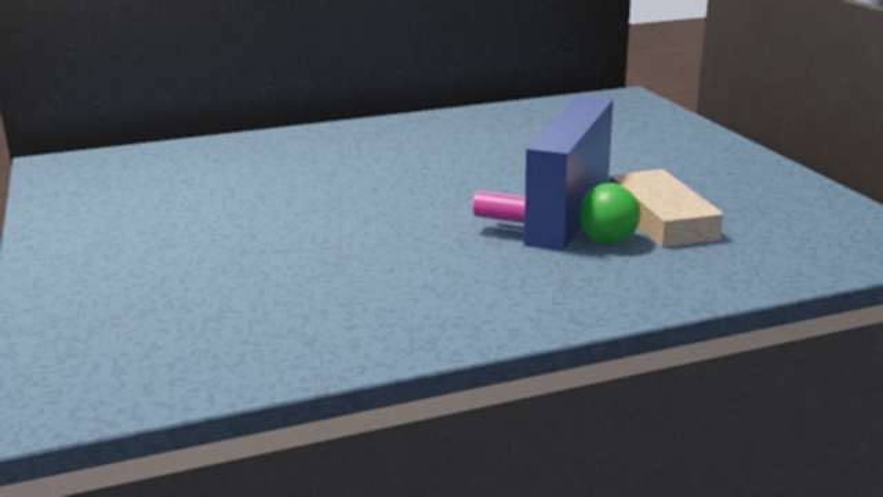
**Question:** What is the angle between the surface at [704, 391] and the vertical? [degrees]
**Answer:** 0 deg

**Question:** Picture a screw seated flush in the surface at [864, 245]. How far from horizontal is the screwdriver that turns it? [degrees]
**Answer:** 90 deg

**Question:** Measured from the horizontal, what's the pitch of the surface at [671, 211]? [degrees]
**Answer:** 1 deg

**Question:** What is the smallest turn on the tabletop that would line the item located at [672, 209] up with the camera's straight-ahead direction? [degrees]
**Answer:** 14 deg

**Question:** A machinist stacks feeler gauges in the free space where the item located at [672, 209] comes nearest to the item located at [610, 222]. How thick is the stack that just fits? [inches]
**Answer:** 0.6 inches

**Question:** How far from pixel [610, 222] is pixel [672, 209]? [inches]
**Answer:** 3.5 inches

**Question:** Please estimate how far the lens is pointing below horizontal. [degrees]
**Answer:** 25 deg

